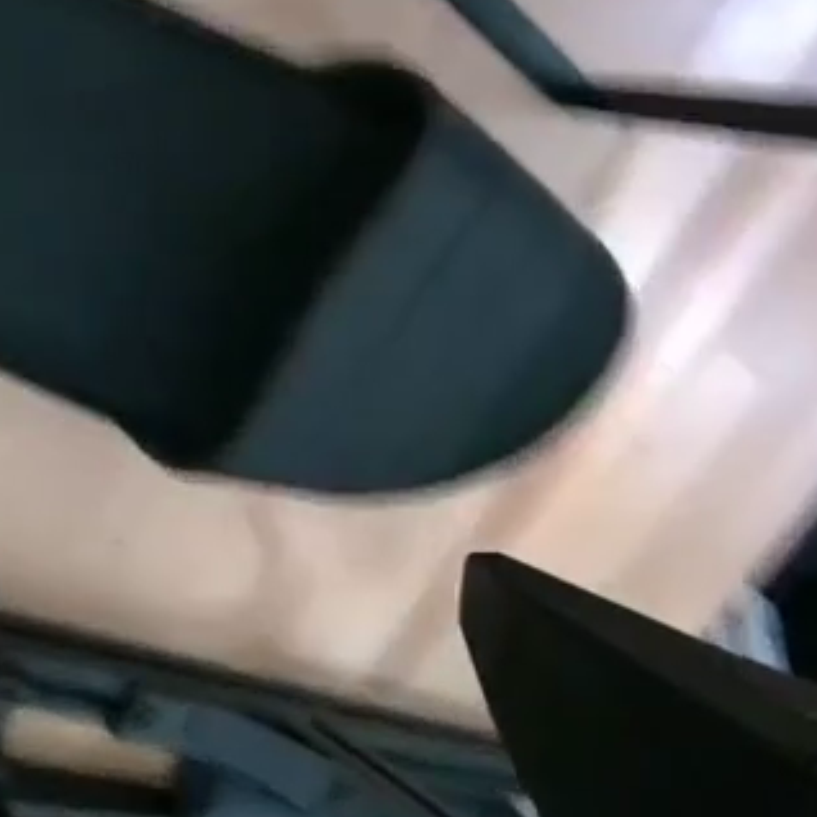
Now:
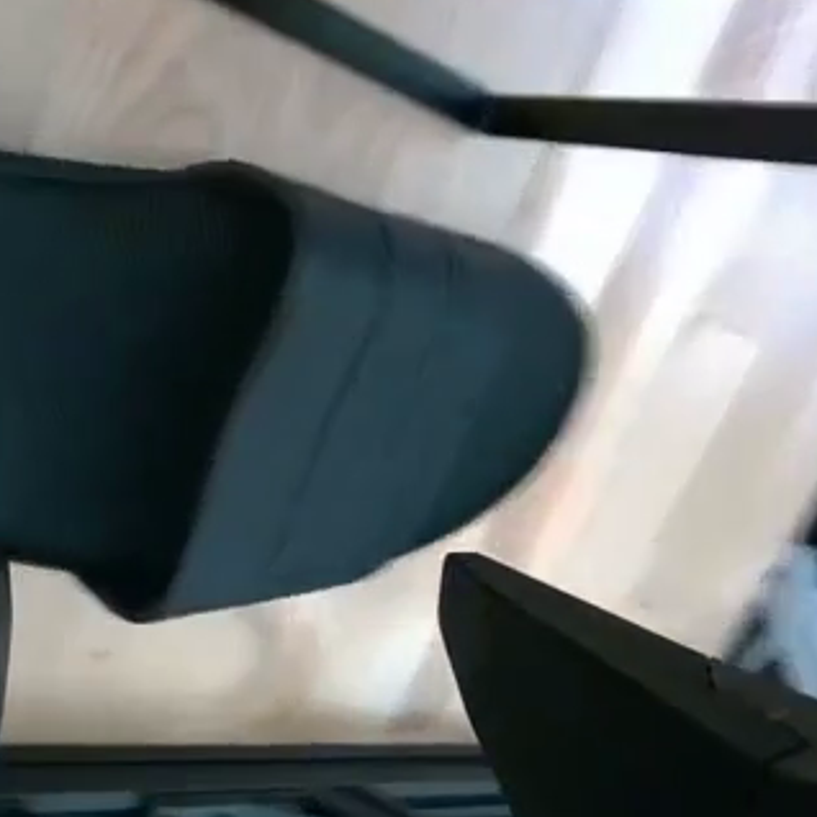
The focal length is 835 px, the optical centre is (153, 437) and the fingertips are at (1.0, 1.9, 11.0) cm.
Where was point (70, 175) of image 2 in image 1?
[225, 45]
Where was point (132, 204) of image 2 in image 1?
[268, 86]
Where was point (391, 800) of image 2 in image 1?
[356, 742]
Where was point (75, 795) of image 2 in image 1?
[70, 664]
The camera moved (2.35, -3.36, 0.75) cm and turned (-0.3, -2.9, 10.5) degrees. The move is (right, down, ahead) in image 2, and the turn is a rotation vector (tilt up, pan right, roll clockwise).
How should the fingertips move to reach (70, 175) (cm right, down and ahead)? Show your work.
Match in image 1: (225, 45)
Lens distortion: small
Without the rotation = (225, 45) rotated by (0.3, 2.9, -10.5) degrees = (194, 28)
Shift in y = 28 - 175 = -147 px
Pixels from centre = 28 - 437 = -409 px
Depth = (focal length * move down - pixels from centre * move ahead) / shift = (835 * (-3.36) - (-409) * 0.75) / (-147) = (-2805.6 - (-306.75)) / (-147) = -2498.85 / (-147) = 17.0 cm
Right of the camera = (x - centre x) * depth / focal length = (70 - 153) * 17.0 / 835 = -1.7 cm
Down from the camera = (y - centre y) * depth / focal length = (175 - 437) * 17.0 / 835 = -5.3 cm
From the fingertips = (right, down, depth) - fingertips = (-1.7, -5.3, 17.0) - (1.0, 1.9, 11.0) = (-2.7, -7.2, 6.0) cm
Between the fingers? no
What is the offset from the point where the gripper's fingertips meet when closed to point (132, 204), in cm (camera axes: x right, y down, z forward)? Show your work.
Match in image 1: (268, 86)
Lens distortion: small
Without the rotation = (268, 86) rotated by (0.3, 2.9, -10.5) degrees = (244, 60)
Shift in y = 60 - 204 = -144 px
Pixels from centre = 60 - 437 = -377 px
Depth = (focal length * move down - pixels from centre * move ahead) / shift = (835 * (-3.36) - (-377) * 0.75) / (-144) = (-2805.6 - (-282.75)) / (-144) = -2522.85 / (-144) = 17.5 cm
Right of the camera = (x - centre x) * depth / focal length = (132 - 153) * 17.5 / 835 = -0.4 cm
Down from the camera = (y - centre y) * depth / focal length = (204 - 437) * 17.5 / 835 = -4.9 cm
From the fingertips = (right, down, depth) - fingertips = (-0.4, -4.9, 17.5) - (1.0, 1.9, 11.0) = (-1.4, -6.8, 6.5) cm
Between the fingers? no
